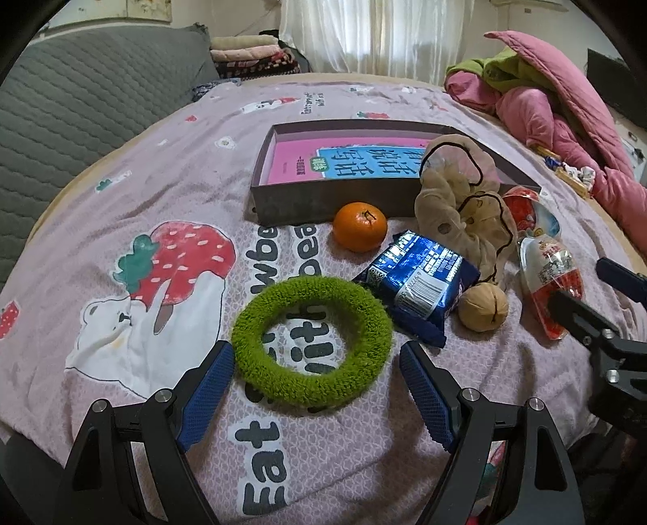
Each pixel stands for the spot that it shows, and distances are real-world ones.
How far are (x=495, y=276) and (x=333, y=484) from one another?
16.9cm

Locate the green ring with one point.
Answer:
[311,343]

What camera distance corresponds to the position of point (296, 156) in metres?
0.292

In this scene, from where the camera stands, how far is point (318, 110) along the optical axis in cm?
47.0

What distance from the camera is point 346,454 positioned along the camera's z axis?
9.4 centimetres

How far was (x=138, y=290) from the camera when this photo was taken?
0.158m

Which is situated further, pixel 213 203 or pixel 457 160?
pixel 213 203

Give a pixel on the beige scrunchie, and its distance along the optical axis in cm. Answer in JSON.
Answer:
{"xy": [465, 202], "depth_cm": 15.5}

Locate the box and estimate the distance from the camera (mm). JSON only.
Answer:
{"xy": [291, 202], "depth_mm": 185}

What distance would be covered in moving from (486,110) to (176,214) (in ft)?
3.560

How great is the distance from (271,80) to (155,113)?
706mm

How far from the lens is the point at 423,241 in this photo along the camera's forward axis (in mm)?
151

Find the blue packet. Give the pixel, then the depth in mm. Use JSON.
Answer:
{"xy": [421, 283], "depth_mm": 132}

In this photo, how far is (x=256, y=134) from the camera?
14.24 inches

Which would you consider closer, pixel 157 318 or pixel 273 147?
pixel 157 318

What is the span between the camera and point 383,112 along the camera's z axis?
18.62 inches

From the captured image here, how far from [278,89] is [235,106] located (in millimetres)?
266

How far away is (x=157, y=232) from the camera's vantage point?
0.617ft

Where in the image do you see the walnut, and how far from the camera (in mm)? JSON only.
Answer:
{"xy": [483, 307], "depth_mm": 116}

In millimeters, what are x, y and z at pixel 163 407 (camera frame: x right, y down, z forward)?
(-51, 43, 62)

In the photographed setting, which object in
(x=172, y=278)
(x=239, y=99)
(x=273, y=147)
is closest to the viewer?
(x=172, y=278)

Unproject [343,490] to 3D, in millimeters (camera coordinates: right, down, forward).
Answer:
(11, 101, 86)
